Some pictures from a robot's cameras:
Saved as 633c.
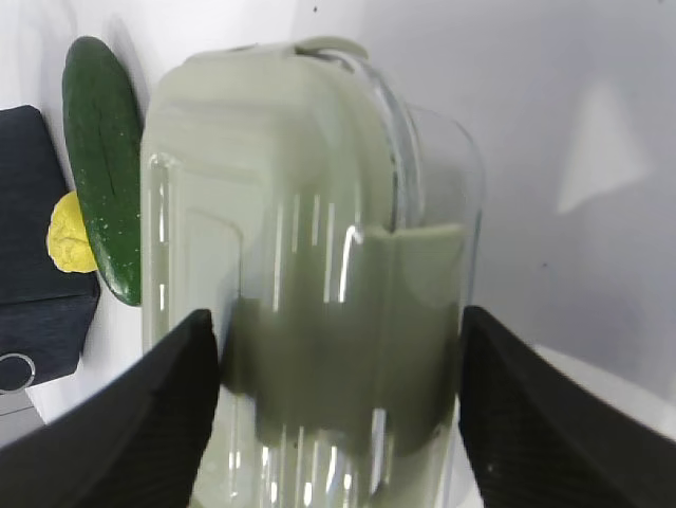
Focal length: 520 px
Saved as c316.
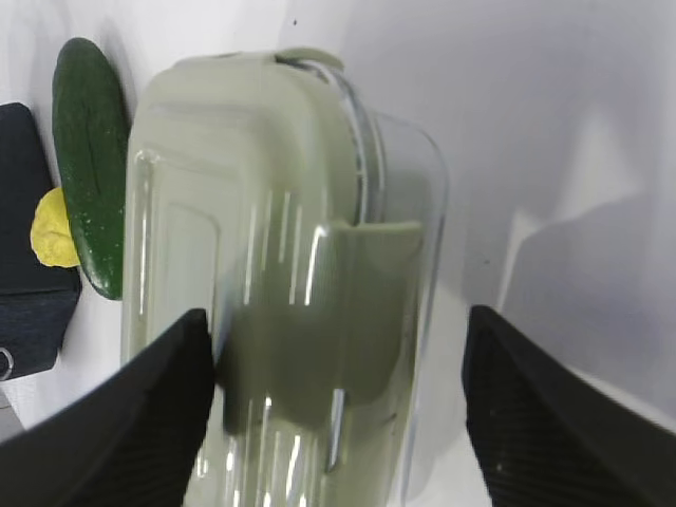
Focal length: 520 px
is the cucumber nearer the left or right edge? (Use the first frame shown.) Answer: Left.
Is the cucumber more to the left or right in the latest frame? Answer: Left.
